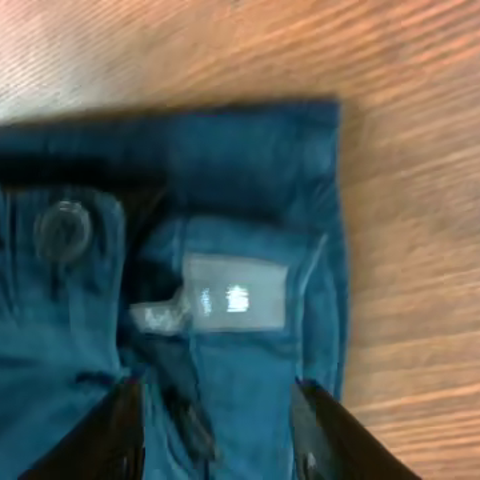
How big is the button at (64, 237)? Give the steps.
Actual span: about 2.8 cm
Edge pixels: (64, 200), (64, 266)
Span in pixels = 266 - 200 = 66 px
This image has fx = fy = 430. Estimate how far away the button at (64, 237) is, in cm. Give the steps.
Distance from the camera = focal length * actual span / span in pixels = 430 * 2.8 / 66 = 18.2 cm
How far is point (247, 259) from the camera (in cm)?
16.2
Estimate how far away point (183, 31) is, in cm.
15.6
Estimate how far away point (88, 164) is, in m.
0.179
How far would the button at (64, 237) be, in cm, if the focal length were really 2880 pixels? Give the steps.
Distance from the camera = focal length * actual span / span in pixels = 2880 * 2.8 / 66 = 122.2 cm
